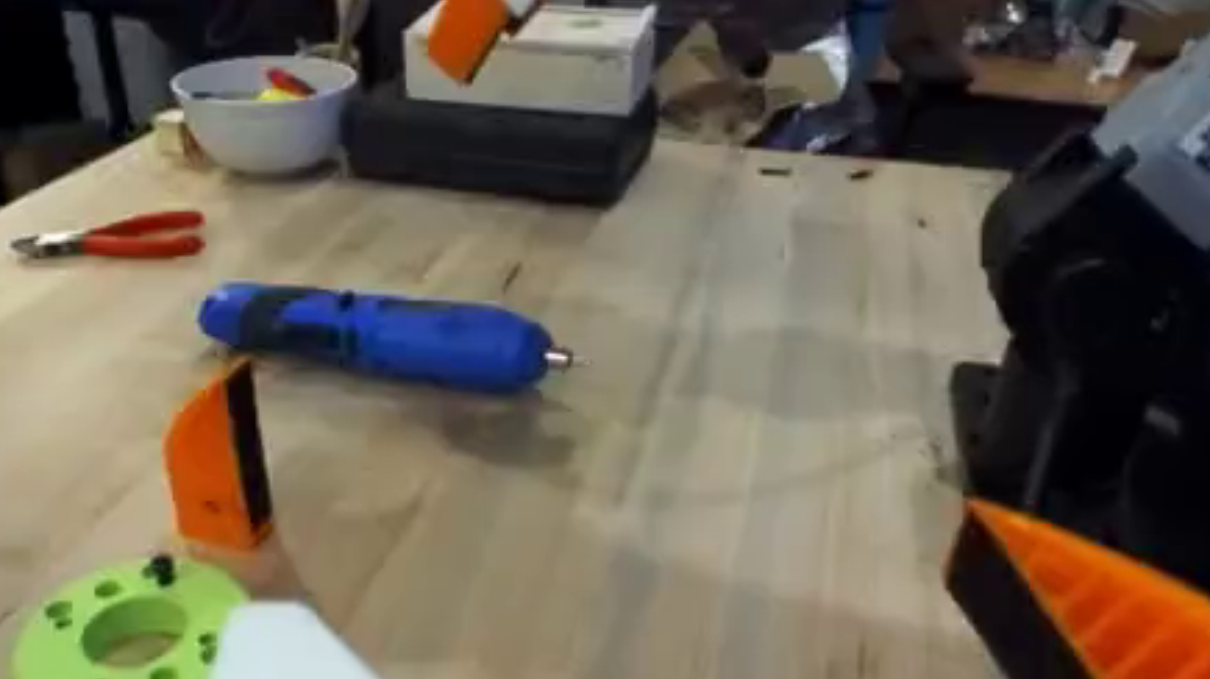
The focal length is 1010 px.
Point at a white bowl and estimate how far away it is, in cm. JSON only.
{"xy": [268, 137], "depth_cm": 81.1}
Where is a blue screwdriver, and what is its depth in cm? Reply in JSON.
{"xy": [474, 346], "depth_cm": 53.3}
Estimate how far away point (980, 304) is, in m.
0.65
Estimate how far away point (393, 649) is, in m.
0.40
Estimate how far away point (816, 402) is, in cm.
55.2
